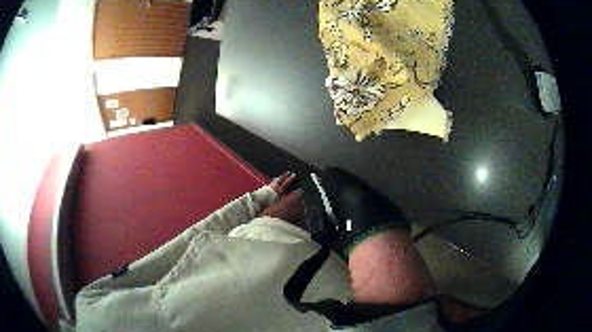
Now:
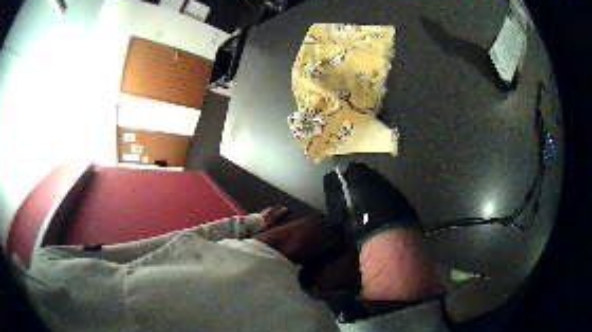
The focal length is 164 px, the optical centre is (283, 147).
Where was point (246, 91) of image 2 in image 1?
[241, 38]
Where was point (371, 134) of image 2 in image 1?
[423, 113]
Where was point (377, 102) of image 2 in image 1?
[437, 76]
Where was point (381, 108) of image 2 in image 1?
[438, 85]
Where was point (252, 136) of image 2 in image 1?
[257, 93]
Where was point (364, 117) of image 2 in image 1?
[421, 93]
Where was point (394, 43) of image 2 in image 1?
[453, 6]
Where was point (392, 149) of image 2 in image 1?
[444, 133]
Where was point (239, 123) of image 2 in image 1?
[238, 77]
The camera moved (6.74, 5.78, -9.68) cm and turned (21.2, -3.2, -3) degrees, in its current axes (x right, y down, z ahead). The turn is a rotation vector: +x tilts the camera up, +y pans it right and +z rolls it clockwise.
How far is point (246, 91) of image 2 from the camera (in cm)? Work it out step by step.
Same point in image 1: (241, 38)
Lens distortion: too large to triangulate
Estimated depth: about 67.1 cm
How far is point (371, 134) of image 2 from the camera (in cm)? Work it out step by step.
Same point in image 1: (423, 113)
Lens distortion: too large to triangulate
Estimated depth: about 29.8 cm
